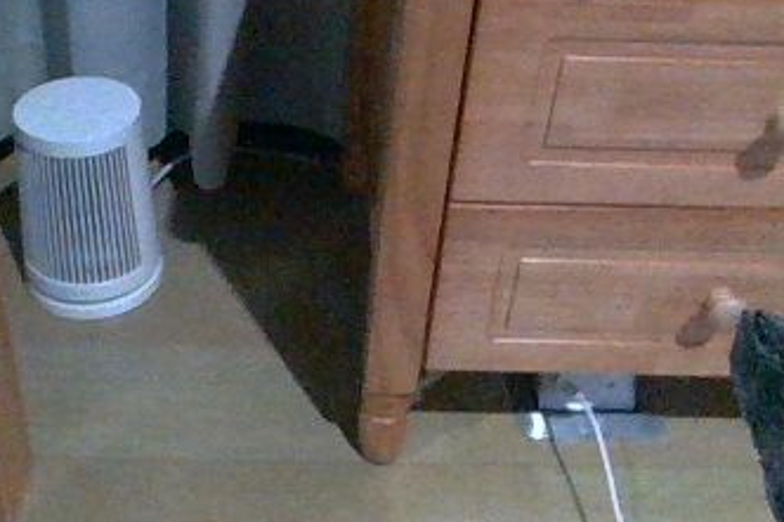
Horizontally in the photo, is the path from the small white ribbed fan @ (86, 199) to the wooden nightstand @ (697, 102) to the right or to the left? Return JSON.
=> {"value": "right"}
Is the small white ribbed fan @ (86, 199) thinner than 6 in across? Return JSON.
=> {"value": true}
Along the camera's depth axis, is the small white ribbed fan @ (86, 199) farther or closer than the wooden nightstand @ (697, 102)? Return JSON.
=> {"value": "farther"}
